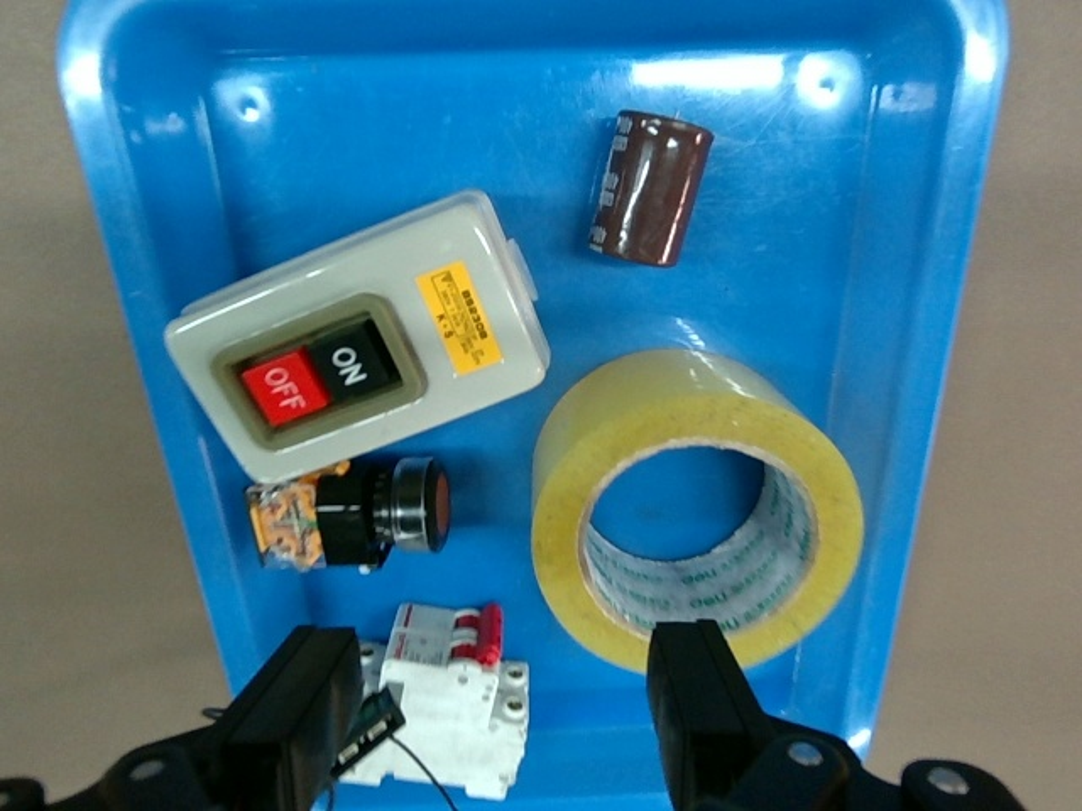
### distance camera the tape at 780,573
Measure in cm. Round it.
About 24 cm.

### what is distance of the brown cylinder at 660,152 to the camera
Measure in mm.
194 mm or so.

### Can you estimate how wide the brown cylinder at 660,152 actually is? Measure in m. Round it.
Somewhere near 0.03 m.

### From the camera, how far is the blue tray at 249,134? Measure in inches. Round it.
That's 8 in.

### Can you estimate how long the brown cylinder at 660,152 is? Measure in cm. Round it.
Maybe 4 cm.

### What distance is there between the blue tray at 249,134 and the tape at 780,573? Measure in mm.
Around 235 mm.

